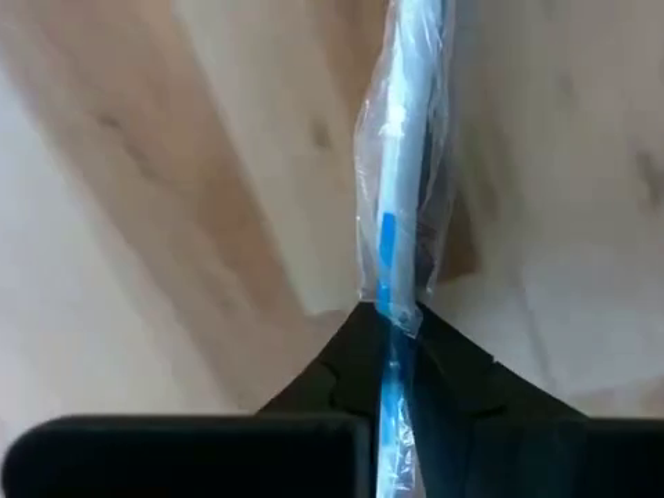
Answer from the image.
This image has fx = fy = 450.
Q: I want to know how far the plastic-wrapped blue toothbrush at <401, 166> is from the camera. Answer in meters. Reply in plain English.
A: Estimated at 0.076 metres.
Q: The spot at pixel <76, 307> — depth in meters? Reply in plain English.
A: Approximately 0.100 metres.
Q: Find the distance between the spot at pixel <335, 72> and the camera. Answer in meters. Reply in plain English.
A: 0.071 metres, roughly.
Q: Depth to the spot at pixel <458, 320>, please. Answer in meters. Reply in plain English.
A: That's 0.085 metres.
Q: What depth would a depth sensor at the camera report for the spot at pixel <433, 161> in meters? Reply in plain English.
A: The spot at pixel <433, 161> sits about 0.074 metres away.
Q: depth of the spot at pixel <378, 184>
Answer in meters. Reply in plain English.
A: Approximately 0.078 metres.
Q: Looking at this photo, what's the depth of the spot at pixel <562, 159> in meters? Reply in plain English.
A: The spot at pixel <562, 159> sits about 0.070 metres away.
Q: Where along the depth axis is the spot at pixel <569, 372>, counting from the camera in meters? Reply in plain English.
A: 0.086 metres from the camera.
